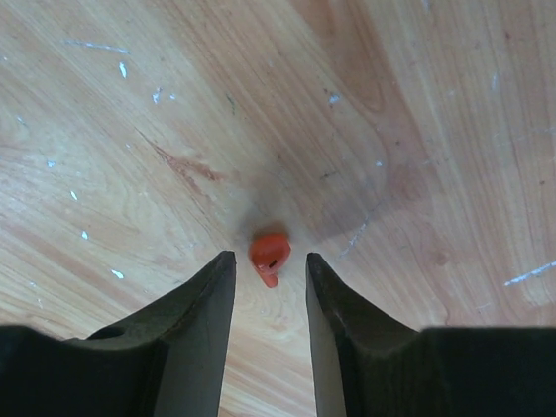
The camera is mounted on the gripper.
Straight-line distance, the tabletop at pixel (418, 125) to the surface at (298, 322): 12.3 centimetres.
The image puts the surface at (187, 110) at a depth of 11.4 centimetres.
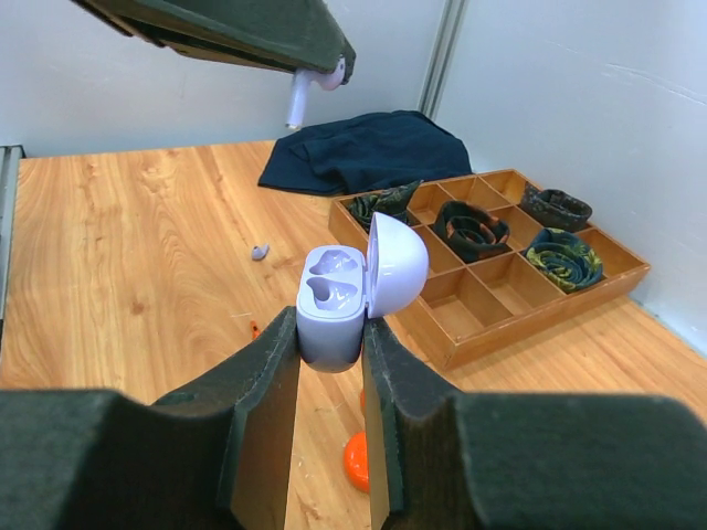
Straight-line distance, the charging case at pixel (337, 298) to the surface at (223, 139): 69.6 centimetres.
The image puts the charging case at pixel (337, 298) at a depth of 13.3 centimetres.
